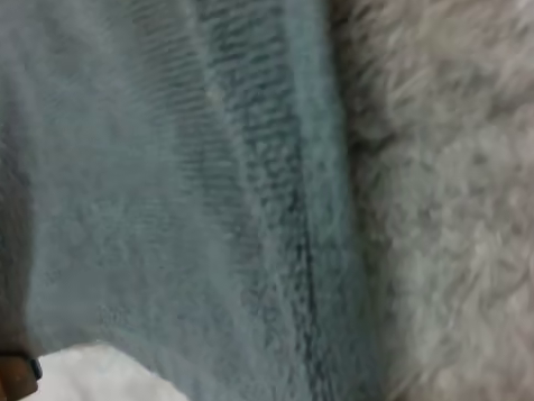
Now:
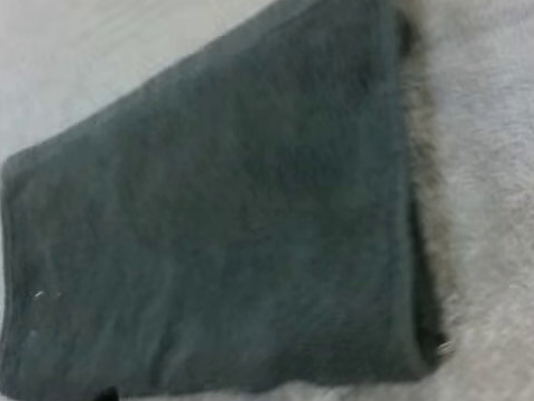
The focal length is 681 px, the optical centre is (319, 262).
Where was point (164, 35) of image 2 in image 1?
out of view
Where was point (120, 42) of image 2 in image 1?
out of view
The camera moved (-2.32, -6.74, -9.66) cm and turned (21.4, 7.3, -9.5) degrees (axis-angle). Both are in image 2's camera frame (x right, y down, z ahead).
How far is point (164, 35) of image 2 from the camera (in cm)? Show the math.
Match in image 1: out of view, so can't triangulate
Depth ≈ 32.0 cm
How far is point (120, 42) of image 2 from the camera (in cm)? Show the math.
Match in image 1: out of view, so can't triangulate
Depth ≈ 34.4 cm
